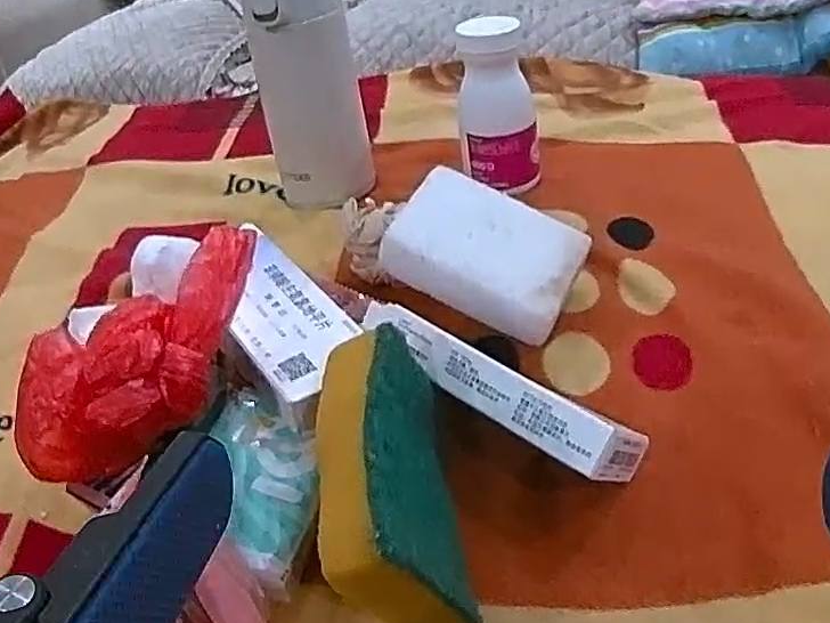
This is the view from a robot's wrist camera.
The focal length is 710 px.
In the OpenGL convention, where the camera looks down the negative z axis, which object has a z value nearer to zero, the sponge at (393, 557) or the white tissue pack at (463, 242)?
the sponge
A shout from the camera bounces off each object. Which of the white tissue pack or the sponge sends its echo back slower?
the white tissue pack
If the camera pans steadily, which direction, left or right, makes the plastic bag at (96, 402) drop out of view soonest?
right
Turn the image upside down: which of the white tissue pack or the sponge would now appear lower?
the white tissue pack
